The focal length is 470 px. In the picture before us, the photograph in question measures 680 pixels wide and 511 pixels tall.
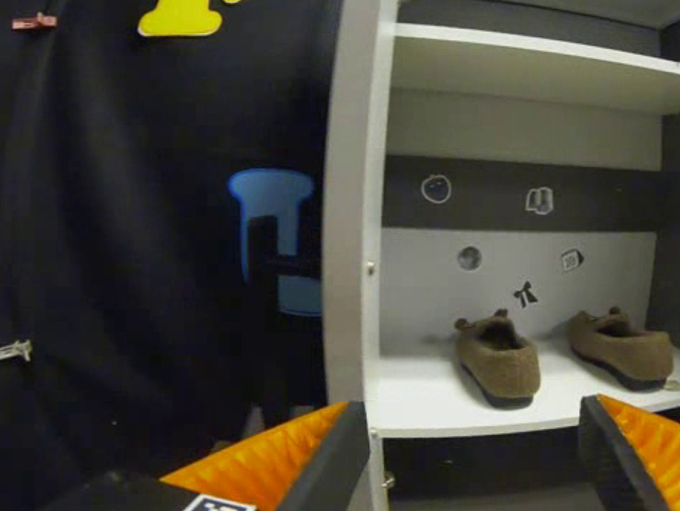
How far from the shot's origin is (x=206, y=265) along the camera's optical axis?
955mm

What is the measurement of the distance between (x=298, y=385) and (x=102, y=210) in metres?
0.599

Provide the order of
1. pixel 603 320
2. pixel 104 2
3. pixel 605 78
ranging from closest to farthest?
pixel 605 78 < pixel 603 320 < pixel 104 2

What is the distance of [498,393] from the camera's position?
501mm

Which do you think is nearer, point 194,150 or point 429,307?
point 429,307

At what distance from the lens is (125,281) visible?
92.3 centimetres

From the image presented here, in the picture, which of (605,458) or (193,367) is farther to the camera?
(193,367)

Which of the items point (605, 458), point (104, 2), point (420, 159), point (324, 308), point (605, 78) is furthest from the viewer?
point (104, 2)

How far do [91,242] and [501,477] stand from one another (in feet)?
2.952

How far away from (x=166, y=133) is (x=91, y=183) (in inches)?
8.07

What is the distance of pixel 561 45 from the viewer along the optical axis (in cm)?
39.7

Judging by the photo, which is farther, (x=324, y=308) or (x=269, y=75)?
(x=269, y=75)

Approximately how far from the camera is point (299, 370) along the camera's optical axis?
1020 mm

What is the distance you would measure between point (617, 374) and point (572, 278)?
21.9cm

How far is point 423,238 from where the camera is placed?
2.286 feet

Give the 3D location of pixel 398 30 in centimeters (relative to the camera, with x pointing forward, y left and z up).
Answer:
(41.3, -4.9, 25.6)

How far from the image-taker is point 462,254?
2.280 feet

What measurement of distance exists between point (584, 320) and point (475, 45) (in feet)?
1.555

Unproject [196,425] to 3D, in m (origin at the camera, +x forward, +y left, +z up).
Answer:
(1.007, 0.368, -0.460)

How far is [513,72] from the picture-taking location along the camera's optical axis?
1.635 feet

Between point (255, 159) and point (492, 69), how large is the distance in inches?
22.01

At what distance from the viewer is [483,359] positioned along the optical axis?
20.96 inches

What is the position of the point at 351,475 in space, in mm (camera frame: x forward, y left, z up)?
(136, 2, -82)
